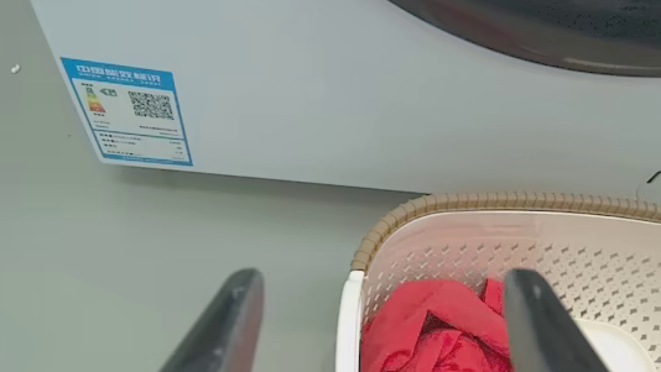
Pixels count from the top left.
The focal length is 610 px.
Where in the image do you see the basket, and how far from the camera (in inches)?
(577,203), 15 in
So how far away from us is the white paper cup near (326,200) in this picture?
Not in frame
